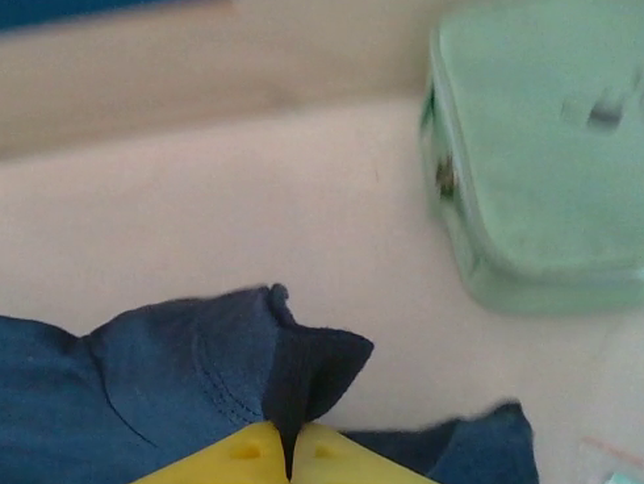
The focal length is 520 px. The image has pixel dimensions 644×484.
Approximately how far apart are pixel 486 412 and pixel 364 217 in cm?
19.2

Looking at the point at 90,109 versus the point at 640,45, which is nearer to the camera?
the point at 640,45

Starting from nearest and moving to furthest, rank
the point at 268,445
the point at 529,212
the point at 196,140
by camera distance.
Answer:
the point at 268,445 → the point at 529,212 → the point at 196,140

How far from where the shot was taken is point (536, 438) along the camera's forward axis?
1.261 ft

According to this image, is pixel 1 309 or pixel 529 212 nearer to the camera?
pixel 529 212

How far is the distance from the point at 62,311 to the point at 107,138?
194 millimetres

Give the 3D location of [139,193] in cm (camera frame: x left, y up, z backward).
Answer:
(18.3, 4.8, -51.0)

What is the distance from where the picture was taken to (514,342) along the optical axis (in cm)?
41.6

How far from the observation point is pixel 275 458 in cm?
7.6

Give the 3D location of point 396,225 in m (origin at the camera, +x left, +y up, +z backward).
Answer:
(-0.065, 0.014, -0.468)

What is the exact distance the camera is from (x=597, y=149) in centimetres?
38.2

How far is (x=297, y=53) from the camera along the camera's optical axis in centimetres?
48.7

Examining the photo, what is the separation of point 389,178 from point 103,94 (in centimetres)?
29.6

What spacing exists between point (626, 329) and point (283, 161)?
1.064ft

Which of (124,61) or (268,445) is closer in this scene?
(268,445)

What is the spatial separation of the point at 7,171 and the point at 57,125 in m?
0.077

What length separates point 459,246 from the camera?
41.2 cm

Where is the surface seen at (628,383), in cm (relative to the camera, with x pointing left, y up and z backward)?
(-22.7, -10.5, -39.5)

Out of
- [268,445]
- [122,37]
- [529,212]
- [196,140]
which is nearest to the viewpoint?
[268,445]

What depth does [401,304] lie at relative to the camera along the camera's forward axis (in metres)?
0.437

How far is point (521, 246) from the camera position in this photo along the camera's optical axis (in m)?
0.355

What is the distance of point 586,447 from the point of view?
379 millimetres
